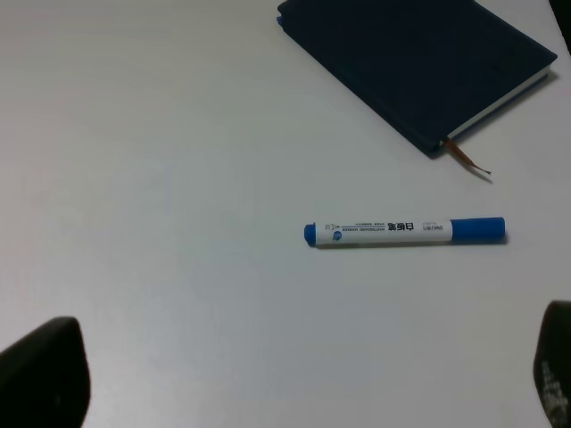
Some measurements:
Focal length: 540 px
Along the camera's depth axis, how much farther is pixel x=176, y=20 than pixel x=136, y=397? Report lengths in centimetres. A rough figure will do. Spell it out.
forty-one centimetres
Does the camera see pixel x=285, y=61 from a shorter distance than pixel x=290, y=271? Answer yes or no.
no
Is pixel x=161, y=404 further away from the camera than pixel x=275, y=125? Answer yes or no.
no
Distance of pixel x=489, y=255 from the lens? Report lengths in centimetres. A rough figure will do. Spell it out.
thirty-nine centimetres
